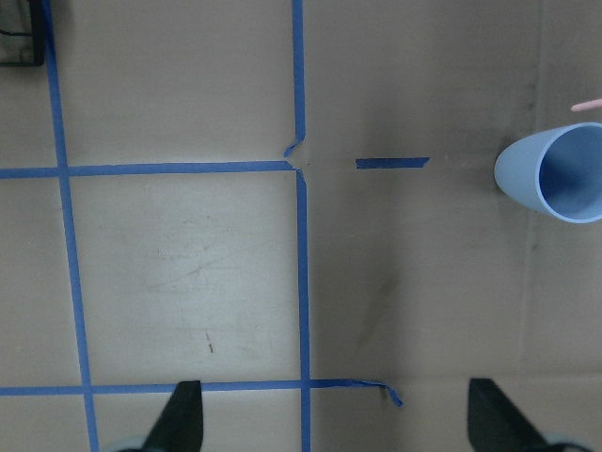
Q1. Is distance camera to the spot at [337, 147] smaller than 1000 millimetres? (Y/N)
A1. Y

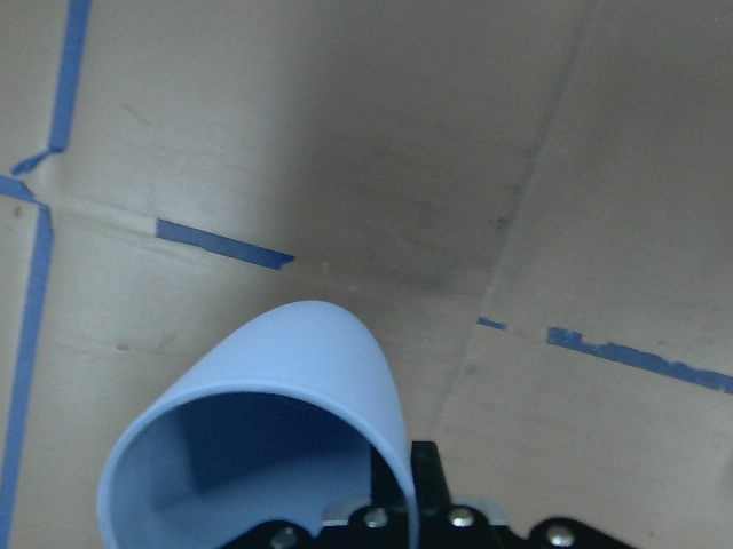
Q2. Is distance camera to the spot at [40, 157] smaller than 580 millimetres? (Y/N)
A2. Y

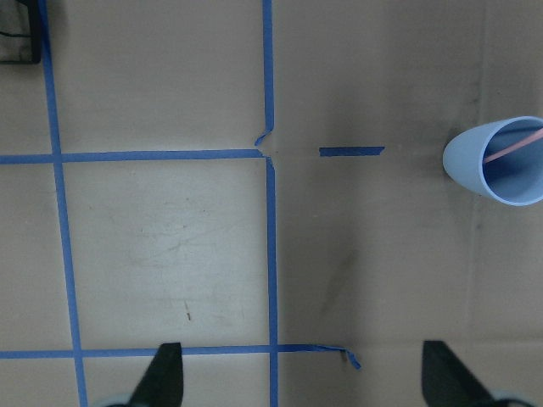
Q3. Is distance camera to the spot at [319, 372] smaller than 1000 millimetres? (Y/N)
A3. Y

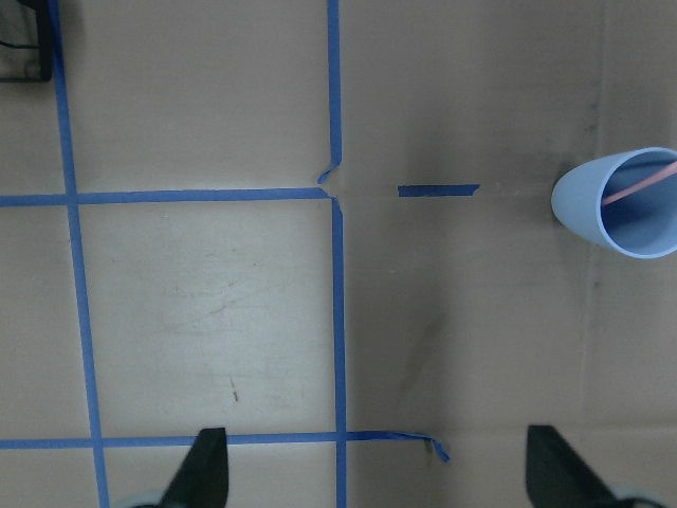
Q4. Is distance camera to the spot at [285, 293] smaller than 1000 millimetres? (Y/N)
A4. Y

